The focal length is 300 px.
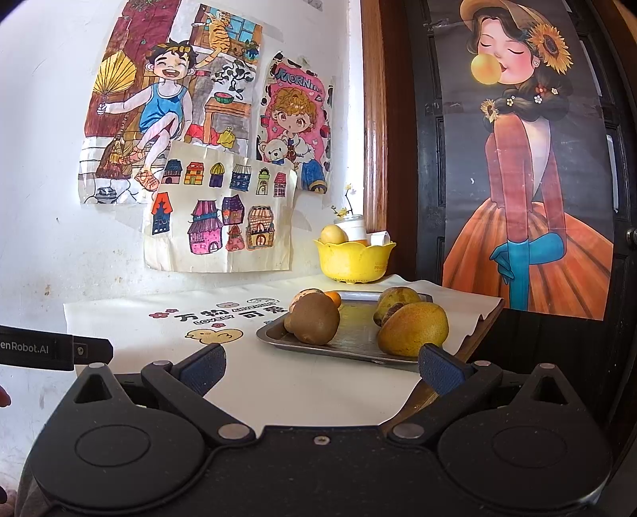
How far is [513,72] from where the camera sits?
685 mm

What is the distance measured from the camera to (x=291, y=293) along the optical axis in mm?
611

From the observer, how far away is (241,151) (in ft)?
2.036

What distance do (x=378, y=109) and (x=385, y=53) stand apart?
0.230 m

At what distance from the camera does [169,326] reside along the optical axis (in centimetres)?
36.3

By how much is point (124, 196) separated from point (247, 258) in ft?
1.019

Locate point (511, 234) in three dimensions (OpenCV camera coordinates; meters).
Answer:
(0.600, -0.123, 0.798)

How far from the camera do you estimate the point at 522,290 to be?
79.0cm

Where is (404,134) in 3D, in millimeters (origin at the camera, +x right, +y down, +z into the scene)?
(277, -460, 884)

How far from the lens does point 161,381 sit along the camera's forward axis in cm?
7.3

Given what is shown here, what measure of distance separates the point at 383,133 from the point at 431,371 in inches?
32.80

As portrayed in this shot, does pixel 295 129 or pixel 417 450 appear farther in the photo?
pixel 295 129

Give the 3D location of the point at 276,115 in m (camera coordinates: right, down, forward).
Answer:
(-0.113, -0.402, 0.675)

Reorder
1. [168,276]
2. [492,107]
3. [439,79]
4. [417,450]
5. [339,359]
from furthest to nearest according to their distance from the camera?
[439,79] → [492,107] → [168,276] → [339,359] → [417,450]

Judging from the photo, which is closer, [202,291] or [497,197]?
[202,291]

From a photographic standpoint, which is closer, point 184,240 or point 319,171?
point 184,240

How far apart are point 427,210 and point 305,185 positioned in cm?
44.7

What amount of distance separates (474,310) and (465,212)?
0.507 meters

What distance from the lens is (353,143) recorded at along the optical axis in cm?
86.5

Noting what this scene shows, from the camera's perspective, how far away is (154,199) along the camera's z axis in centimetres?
49.2

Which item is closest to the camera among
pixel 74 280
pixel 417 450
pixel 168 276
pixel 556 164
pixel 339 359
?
pixel 417 450

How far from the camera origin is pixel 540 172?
0.709m

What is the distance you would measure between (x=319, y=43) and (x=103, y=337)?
958mm
